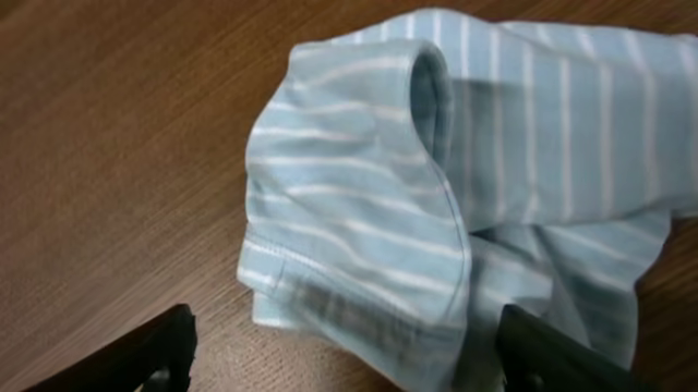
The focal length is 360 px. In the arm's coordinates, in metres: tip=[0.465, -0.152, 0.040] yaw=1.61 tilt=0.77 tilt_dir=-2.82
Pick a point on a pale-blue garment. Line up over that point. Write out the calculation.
Pale-blue garment: pixel (471, 162)
Where the gripper would land: (363, 318)
Offset right in the picture ≈ 0.037 m
Offset up in the picture ≈ 0.053 m
Picture right, in the arm's axes = (cos(yaw), sin(yaw)) = (cos(1.61), sin(1.61)) = (-0.039, 0.999)
Picture up, in the arm's axes = (-sin(yaw), cos(yaw)) = (-0.999, -0.039)
Move = offset right × picture right + offset up × picture up = 0.037 × (-0.039, 0.999) + 0.053 × (-0.999, -0.039) = (-0.054, 0.035) m
New position = tip + move = (0.465, -0.152) + (-0.054, 0.035) = (0.411, -0.117) m
Length of the move = √((-0.054)² + 0.035²) = 0.064 m
Already lined up (within 0.02 m)? 0.064 ≥ 0.02, so no
